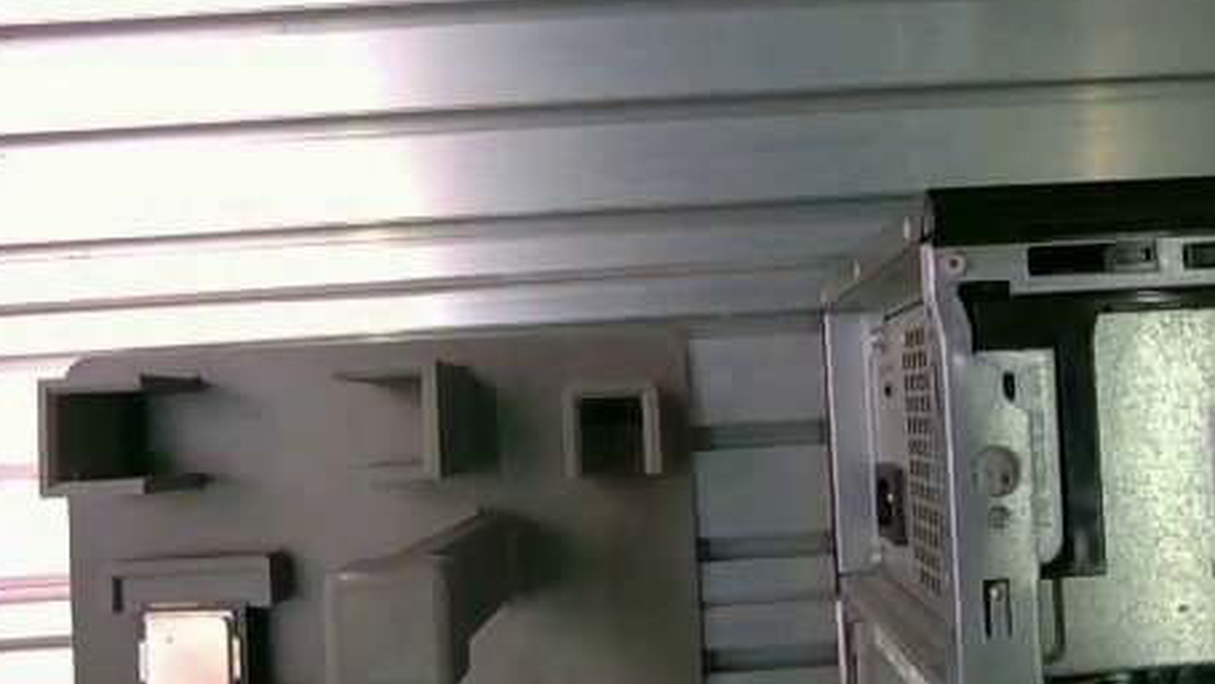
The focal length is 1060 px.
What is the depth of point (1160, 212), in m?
0.21
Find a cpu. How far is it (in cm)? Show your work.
Location: (193, 655)
Opposite edges: (140, 659), (241, 659)
Apparent span = 241 − 140 = 101 px
Physical span ≈ 3.4 cm
Distance from the camera = focal length × physical span ÷ apparent span = 1060 × 3.4 ÷ 101 = 35.7 cm
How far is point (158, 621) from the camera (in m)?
0.35
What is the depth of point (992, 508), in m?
0.21
